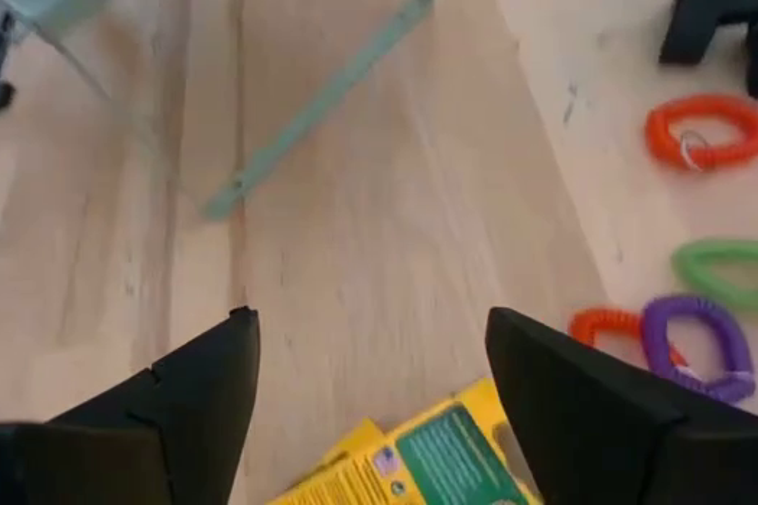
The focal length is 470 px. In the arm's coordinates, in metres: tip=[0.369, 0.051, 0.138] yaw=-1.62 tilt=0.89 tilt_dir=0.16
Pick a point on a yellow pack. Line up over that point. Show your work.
Yellow pack: at (429, 463)
Going straight down, the gripper lands at: (419, 417)
Error right in the image ≈ 0.004 m
Error up in the image ≈ -0.022 m
Image right, in the arm's axes = (cos(yaw), sin(yaw)) = (cos(-1.62), sin(-1.62)) = (-0.049, -0.999)
Image up, in the arm's axes = (-sin(yaw), cos(yaw)) = (0.999, -0.049)
Move = error right × image right + error up × image up = 0.004 × (-0.049, -0.999) + (-0.022) × (0.999, -0.049) = (-0.022, -0.003) m
Goal = tip + move = (0.369, 0.051) + (-0.022, -0.003) = (0.347, 0.048) m
Length of the move = √((-0.022)² + (-0.003)²) = 0.022 m
Lined up already (within 0.02 m)? 0.022 ≥ 0.02, so no
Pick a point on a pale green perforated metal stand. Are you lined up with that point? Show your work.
Pale green perforated metal stand: at (269, 156)
Going straight down, the gripper lands at: (419, 417)
Error right in the image ≈ -0.081 m
Error up in the image ≈ 0.163 m
Image right, in the arm's axes = (cos(yaw), sin(yaw)) = (cos(-1.62), sin(-1.62)) = (-0.049, -0.999)
Image up, in the arm's axes = (-sin(yaw), cos(yaw)) = (0.999, -0.049)
Move = error right × image right + error up × image up = -0.081 × (-0.049, -0.999) + 0.163 × (0.999, -0.049) = (0.167, 0.073) m
Goal = tip + move = (0.369, 0.051) + (0.167, 0.073) = (0.536, 0.124) m
Length of the move = √(0.167² + 0.073²) = 0.182 m
Lined up (within 0.02 m)? 0.182 ≥ 0.02, so no
